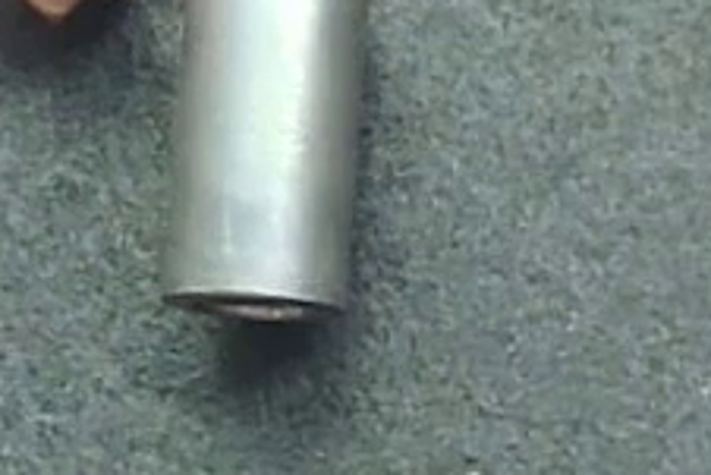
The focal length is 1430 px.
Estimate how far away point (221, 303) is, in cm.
14.5
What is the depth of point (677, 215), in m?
0.147
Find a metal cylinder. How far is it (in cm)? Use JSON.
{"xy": [265, 130], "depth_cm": 14.3}
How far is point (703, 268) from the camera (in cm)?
14.6
